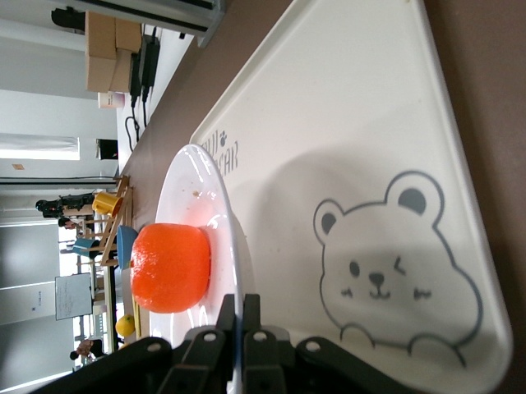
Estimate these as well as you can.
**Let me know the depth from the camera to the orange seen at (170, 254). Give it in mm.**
about 225 millimetres

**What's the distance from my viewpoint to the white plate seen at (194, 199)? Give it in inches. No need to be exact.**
about 10 inches

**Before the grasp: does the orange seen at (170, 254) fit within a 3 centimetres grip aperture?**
no

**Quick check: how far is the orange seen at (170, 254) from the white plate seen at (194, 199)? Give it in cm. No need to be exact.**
about 5 centimetres

